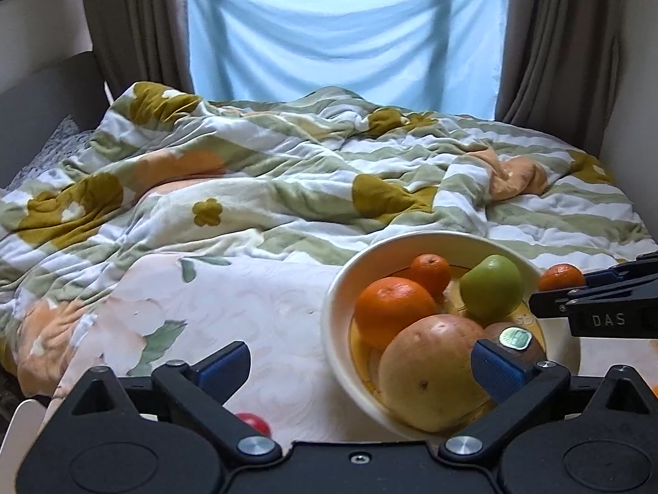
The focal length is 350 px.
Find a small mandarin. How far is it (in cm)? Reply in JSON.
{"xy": [431, 271], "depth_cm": 27.5}
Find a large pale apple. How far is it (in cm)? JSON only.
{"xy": [431, 372], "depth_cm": 16.8}
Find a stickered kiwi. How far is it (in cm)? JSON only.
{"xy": [515, 341], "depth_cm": 20.5}
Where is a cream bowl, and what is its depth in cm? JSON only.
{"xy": [334, 313], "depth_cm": 24.6}
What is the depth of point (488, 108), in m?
1.310
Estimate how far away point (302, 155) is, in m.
0.788
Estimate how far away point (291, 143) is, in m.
0.813
